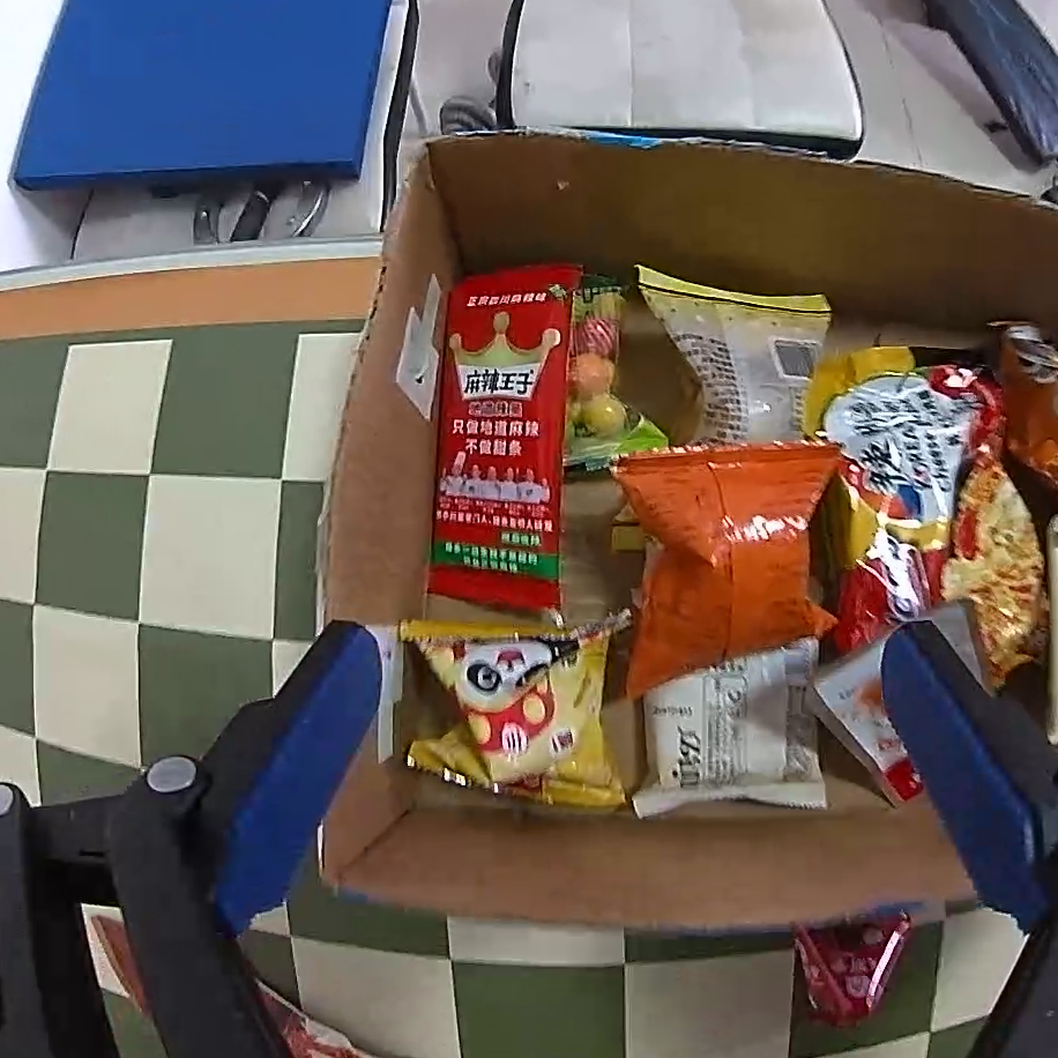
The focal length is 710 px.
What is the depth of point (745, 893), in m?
0.181
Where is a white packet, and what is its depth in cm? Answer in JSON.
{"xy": [735, 727], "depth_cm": 25.2}
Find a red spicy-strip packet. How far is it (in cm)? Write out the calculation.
Position in the image: (509, 320)
Edge pixels: (493, 605), (514, 270)
Apparent size = sqrt((514 - 493)^2 + (605 - 270)^2) = 336 px
Actual size ≈ 13.3 cm
Distance from the camera = focal length * actual size / apparent size = 710 * 13.3 / 336 = 28.1 cm
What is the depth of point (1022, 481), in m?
0.292
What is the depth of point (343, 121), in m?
0.619
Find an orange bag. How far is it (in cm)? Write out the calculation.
Position in the image: (728, 513)
Edge pixels: (726, 447), (737, 654)
Apparent size = sqrt((737 - 726)^2 + (654 - 447)^2) = 207 px
Actual size ≈ 7.3 cm
Distance from the camera = focal length * actual size / apparent size = 710 * 7.3 / 207 = 25.0 cm
